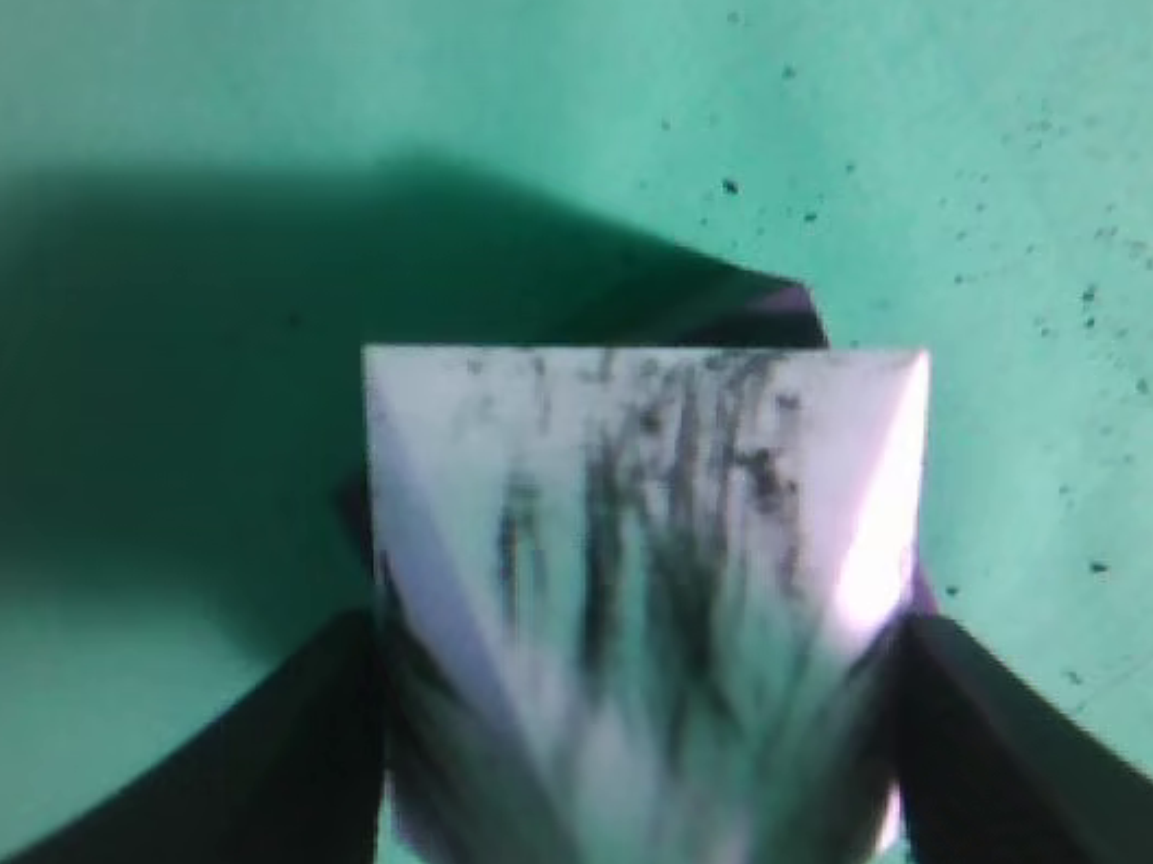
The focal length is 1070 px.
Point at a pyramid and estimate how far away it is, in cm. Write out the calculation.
Location: (640, 520)
Opposite edges: (387, 639), (894, 639)
Size in the image = 894 - 387 = 507 px
Real size ≈ 4.9 cm
Distance from the camera = focal length · real size / size in the image = 1070 · 4.9 / 507 = 10.3 cm
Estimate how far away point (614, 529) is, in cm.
9.8
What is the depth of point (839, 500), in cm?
10.1
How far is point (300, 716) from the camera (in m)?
0.09
